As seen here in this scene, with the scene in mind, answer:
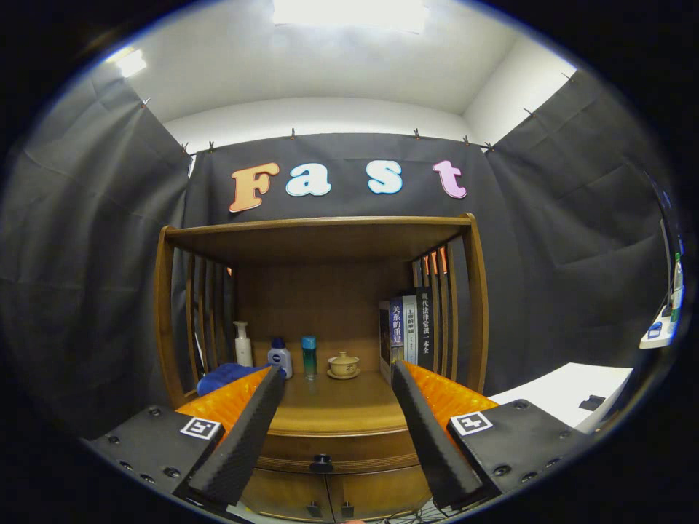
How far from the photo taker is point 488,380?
0.949 meters

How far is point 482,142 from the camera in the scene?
155.1cm

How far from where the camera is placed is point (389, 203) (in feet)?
3.984

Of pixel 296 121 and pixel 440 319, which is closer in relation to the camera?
pixel 440 319

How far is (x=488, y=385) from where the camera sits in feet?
3.086

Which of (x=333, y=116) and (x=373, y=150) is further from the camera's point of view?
(x=333, y=116)

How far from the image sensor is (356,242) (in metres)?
0.482

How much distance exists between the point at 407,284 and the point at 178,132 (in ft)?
8.499

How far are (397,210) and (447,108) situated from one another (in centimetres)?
206.5

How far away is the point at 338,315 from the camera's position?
0.684 metres

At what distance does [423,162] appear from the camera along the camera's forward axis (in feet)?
4.344

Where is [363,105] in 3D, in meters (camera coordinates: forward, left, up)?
(1.815, -0.158, 1.727)

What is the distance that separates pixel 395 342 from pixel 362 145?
135.0 centimetres

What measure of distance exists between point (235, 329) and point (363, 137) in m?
1.454

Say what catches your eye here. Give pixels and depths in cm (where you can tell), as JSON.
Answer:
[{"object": "shut wooden drawer", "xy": [333, 452]}, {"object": "cabinet", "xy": [322, 241], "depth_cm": 46.3}]

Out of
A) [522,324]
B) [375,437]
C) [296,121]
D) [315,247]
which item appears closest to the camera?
[375,437]

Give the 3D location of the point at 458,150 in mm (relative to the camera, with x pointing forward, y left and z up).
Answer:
(1404, -786, 924)

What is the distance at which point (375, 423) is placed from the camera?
32.4 cm
